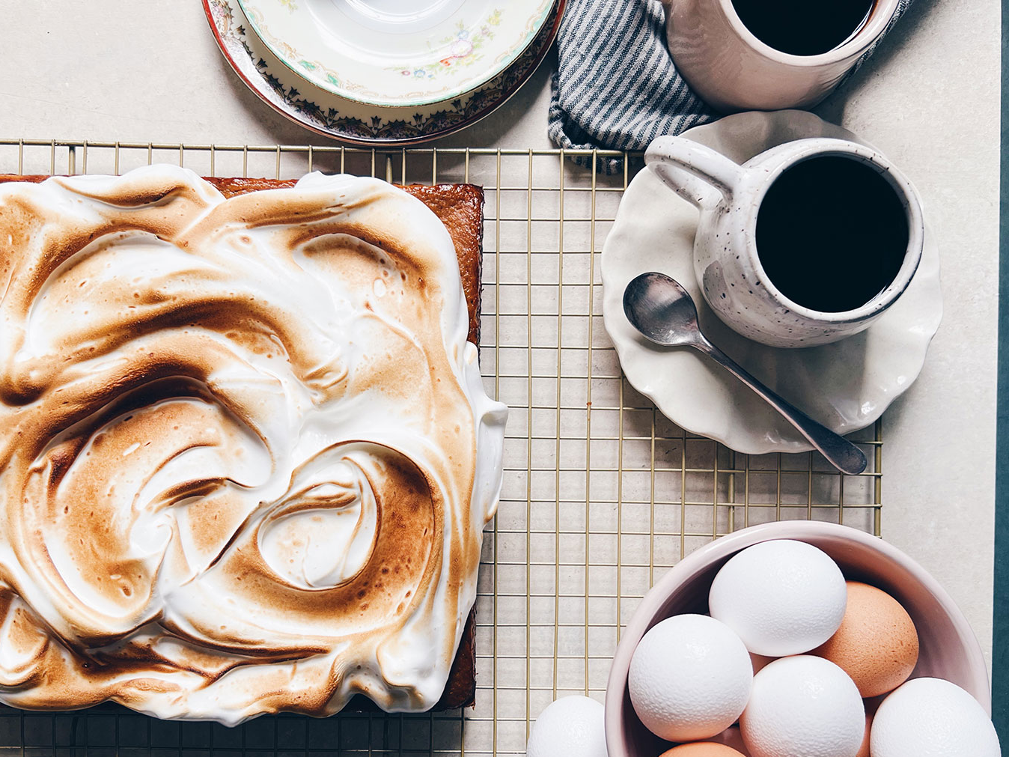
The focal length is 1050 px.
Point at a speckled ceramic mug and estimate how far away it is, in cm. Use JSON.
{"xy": [739, 228], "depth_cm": 37.5}
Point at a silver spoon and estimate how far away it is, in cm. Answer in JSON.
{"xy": [682, 329], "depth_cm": 42.1}
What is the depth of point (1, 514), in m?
0.393
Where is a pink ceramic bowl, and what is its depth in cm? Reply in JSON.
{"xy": [855, 564], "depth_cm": 39.1}
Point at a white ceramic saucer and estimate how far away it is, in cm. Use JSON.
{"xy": [793, 374], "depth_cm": 42.8}
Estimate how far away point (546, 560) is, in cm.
45.5
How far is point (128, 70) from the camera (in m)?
0.458
